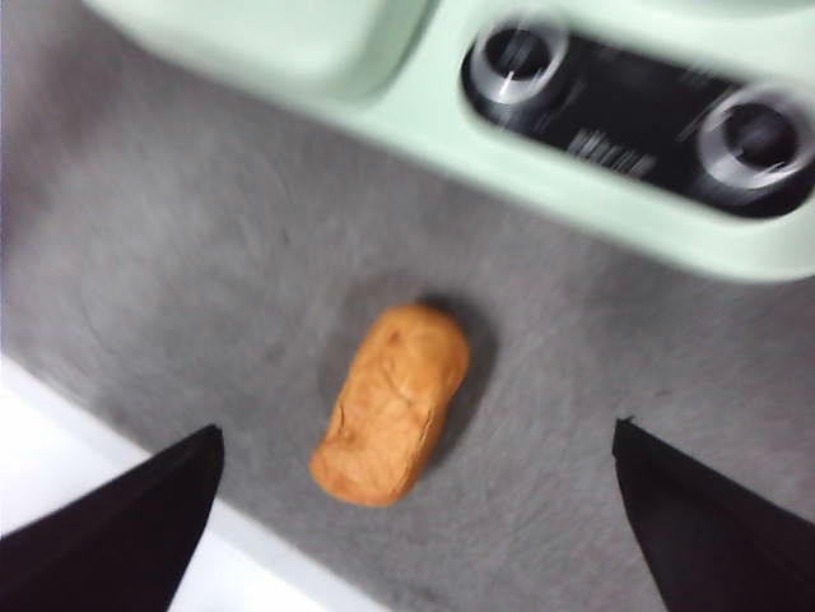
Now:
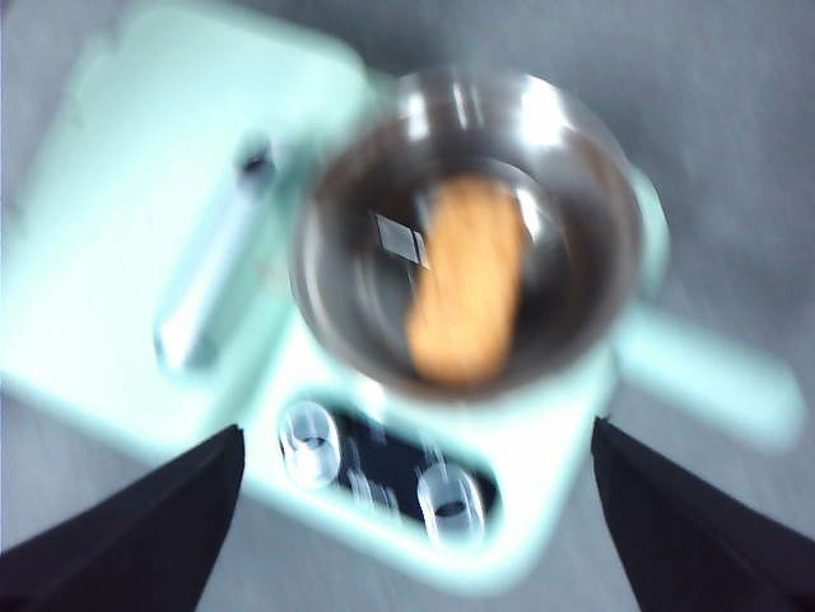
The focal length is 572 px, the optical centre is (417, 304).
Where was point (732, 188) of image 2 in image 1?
out of view
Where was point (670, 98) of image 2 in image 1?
out of view
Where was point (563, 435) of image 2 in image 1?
out of view
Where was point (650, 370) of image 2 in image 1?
out of view
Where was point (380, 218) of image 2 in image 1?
out of view
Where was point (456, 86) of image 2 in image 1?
out of view
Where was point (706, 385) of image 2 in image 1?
out of view
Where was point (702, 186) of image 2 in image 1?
out of view
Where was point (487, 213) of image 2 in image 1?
out of view
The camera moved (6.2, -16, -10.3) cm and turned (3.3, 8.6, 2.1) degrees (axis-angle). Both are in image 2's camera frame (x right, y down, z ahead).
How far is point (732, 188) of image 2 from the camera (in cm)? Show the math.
In image 1: out of view, so can't triangulate
Estimated depth ≈ 37.3 cm
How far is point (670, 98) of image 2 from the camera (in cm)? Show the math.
In image 1: out of view, so can't triangulate
Estimated depth ≈ 38.5 cm
